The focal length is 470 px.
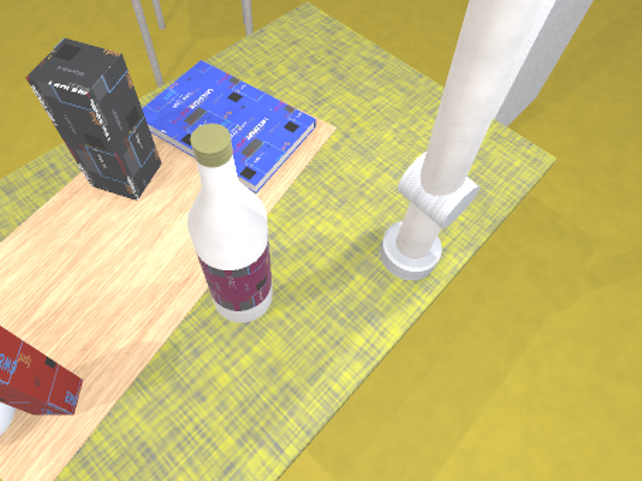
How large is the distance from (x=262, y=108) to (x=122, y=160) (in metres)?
0.245

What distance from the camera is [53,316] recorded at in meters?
0.587

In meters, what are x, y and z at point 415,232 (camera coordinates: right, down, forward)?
(0.113, -0.010, 0.567)

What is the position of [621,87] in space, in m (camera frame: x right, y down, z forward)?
(1.336, -0.683, 2.073)

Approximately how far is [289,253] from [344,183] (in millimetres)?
147

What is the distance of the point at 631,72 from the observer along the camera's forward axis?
212.5cm

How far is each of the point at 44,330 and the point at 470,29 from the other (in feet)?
1.866

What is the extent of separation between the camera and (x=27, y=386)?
1.432ft

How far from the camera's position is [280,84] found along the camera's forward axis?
2.664ft

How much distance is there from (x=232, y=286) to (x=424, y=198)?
0.224 metres

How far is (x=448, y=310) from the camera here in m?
1.504

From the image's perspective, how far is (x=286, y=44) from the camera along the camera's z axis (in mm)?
864

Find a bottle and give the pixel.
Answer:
[229, 231]

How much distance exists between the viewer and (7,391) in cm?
42.7

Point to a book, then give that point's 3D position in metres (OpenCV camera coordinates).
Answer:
(235, 108), at (-0.137, -0.213, 0.748)

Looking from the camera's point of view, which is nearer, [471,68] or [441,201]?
[471,68]

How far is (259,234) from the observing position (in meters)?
0.446
